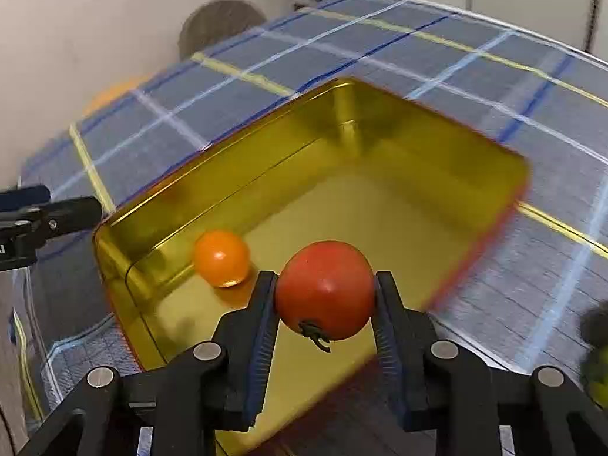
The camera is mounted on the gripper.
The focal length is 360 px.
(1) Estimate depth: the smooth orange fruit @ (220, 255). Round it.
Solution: 20 cm
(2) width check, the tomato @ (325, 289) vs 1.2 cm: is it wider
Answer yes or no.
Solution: yes
